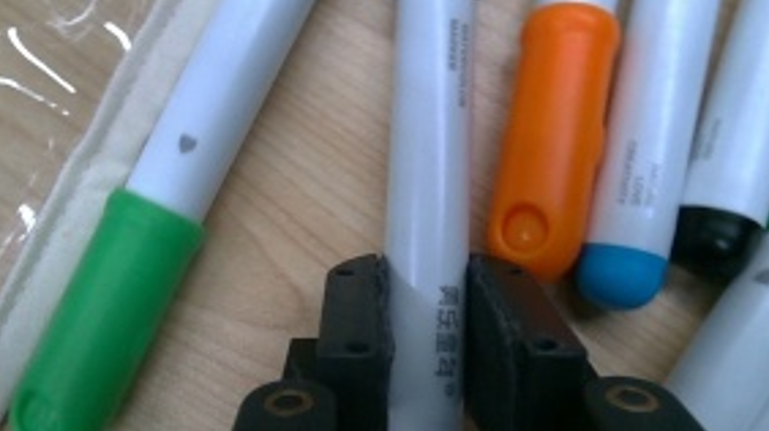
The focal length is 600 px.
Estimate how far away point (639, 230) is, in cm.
10.0
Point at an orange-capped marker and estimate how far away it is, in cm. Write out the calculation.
Pixel: (552, 140)
Endpoints: (510, 93), (606, 111)
Apparent size = sqrt((606 - 510)^2 + (111 - 93)^2) = 98 px
True size ≈ 1.7 cm
Distance from the camera = focal length * true size / apparent size = 600 * 1.7 / 98 = 10.4 cm
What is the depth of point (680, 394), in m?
0.101
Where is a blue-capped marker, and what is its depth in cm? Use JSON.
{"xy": [429, 181], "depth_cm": 8.5}
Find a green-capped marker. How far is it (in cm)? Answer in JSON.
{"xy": [151, 222], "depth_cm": 9.9}
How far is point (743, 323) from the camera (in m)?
0.099
